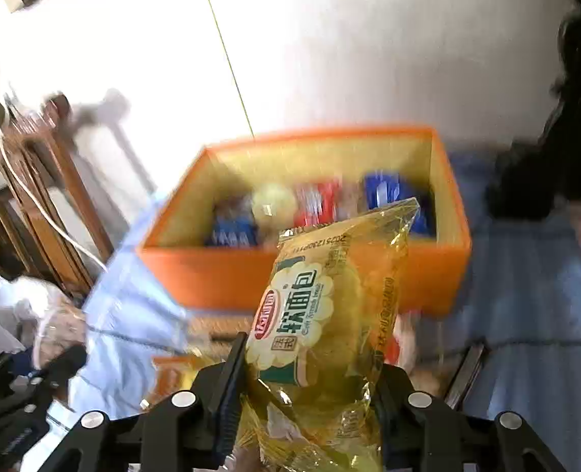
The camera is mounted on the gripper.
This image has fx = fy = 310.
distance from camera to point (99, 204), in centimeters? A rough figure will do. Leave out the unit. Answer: 77
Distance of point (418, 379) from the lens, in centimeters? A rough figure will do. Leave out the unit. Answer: 25
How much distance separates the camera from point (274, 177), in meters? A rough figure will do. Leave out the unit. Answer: 0.48
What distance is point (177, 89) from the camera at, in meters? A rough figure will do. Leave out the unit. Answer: 0.47
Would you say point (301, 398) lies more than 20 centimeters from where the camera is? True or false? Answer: false
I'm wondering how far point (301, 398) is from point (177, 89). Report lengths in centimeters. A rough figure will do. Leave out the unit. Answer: 53
